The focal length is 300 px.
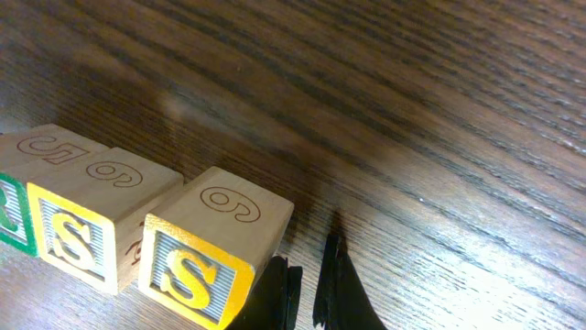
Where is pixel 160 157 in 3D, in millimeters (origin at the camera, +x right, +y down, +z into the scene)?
(-45, -2, 104)

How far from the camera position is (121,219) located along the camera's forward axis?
78 millimetres

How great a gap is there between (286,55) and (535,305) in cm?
9.8

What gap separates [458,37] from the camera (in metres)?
0.066

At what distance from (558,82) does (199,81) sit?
8.9 cm

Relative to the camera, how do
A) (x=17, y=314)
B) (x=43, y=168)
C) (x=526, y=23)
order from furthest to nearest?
(x=17, y=314), (x=43, y=168), (x=526, y=23)

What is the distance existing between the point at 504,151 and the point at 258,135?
2.53 inches

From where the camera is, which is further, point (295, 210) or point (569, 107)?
point (295, 210)

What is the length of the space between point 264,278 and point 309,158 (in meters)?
0.035

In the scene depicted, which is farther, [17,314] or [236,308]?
[17,314]

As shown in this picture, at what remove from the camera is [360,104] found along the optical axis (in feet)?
0.254

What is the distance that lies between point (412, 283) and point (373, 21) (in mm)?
76

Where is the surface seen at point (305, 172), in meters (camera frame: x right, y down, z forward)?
(0.004, 0.003, 0.089)

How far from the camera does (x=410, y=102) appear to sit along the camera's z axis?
73mm

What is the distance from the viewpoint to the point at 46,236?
87 mm

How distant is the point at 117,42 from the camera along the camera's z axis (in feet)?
0.304

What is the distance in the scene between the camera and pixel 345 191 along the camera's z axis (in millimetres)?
87

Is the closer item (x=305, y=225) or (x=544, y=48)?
(x=544, y=48)

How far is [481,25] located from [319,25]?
0.036m

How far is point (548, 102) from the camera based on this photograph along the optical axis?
0.065 m

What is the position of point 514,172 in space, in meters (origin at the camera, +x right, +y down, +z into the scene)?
(0.055, 0.002, 0.072)

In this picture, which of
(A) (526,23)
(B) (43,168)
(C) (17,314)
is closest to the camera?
(A) (526,23)

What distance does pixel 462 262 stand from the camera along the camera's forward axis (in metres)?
0.084
